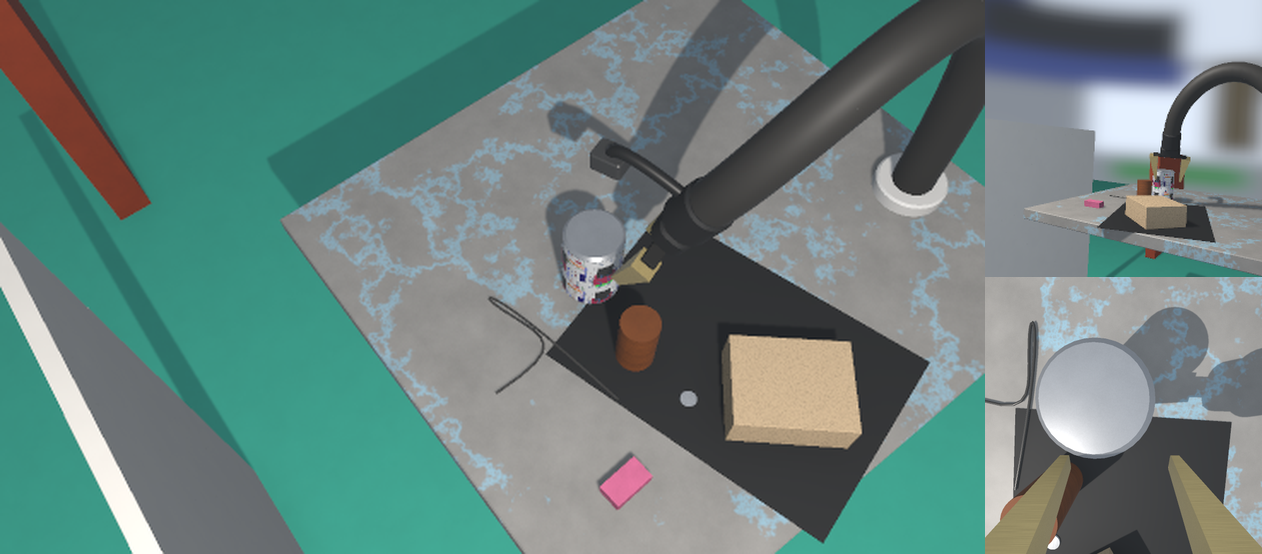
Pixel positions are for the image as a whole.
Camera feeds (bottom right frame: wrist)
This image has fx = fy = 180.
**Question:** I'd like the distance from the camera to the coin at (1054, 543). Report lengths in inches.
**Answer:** About 8.9 inches.

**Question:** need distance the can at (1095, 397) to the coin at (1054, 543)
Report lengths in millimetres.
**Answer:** Approximately 224 millimetres.

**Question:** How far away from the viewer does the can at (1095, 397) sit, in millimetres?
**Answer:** Depth: 104 millimetres.

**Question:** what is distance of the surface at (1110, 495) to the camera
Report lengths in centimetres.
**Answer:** It's roughly 22.2 centimetres from the lens.

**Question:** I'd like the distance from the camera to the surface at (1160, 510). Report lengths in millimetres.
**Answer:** I'd say 222 millimetres.

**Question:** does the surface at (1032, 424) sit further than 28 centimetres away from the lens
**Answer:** no

